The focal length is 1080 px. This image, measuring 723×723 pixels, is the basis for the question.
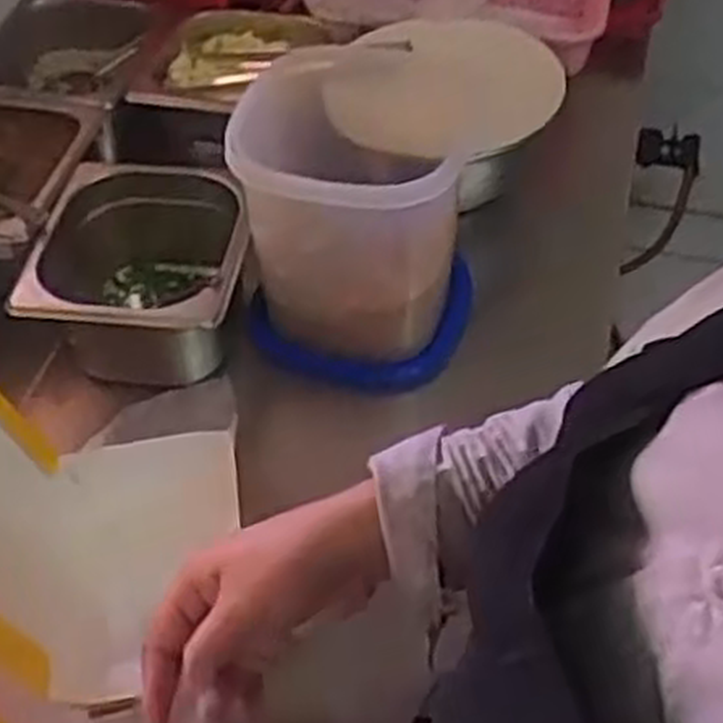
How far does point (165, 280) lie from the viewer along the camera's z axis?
2.952 feet

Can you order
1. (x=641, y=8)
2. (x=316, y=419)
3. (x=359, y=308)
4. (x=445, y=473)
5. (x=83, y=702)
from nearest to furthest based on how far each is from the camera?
(x=445, y=473) → (x=83, y=702) → (x=359, y=308) → (x=316, y=419) → (x=641, y=8)

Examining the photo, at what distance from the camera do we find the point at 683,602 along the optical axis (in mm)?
276

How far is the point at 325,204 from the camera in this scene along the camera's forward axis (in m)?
0.698

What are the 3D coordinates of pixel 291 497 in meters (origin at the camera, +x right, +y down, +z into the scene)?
(-0.062, 0.120, 0.957)

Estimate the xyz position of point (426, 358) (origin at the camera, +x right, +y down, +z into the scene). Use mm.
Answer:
(48, -3, 817)

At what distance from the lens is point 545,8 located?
105.7 centimetres

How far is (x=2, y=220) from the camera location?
808 millimetres

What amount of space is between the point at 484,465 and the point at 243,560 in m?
0.130

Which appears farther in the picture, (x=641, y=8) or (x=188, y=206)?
(x=641, y=8)

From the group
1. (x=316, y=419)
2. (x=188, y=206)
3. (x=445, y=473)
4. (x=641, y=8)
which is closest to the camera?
(x=445, y=473)

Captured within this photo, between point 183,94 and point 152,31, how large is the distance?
0.139 m

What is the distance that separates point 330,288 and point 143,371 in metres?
0.167

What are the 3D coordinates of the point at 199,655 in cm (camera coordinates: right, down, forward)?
(-8.0, 14.5, 53.1)

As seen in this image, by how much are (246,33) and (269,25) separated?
0.083 feet

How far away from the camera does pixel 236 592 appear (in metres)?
0.534

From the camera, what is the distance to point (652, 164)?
70.71 inches

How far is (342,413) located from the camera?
0.959 metres

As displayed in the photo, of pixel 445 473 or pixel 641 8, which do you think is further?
pixel 641 8

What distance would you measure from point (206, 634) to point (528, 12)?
2.448ft

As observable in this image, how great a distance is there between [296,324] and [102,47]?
1.360 ft

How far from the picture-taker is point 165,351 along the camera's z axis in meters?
0.816

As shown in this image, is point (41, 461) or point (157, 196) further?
point (157, 196)
